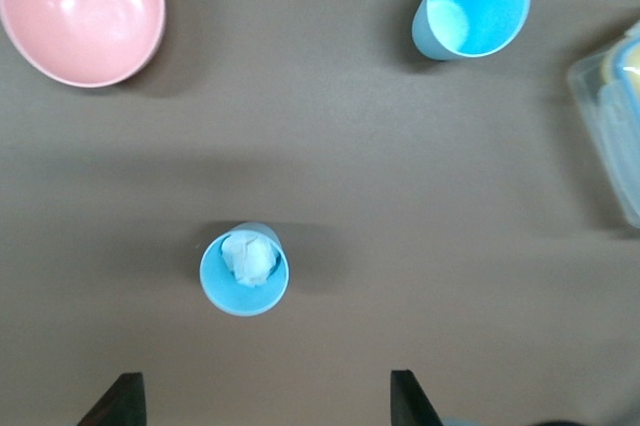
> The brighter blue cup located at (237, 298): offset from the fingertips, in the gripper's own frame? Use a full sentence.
It's 0.042m to the left, 0.035m down and 0.223m forward in the gripper's frame.
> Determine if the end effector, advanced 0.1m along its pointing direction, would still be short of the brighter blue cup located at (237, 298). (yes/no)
yes
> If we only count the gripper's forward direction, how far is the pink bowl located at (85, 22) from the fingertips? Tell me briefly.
Close to 0.237m.
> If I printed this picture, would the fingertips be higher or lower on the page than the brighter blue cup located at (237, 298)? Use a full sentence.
The fingertips are lower in the picture.
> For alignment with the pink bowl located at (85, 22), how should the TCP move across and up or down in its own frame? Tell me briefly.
The gripper should go 0.176m to the left and 0.216m up.
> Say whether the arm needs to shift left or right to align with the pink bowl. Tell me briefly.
Left, judging by the image.
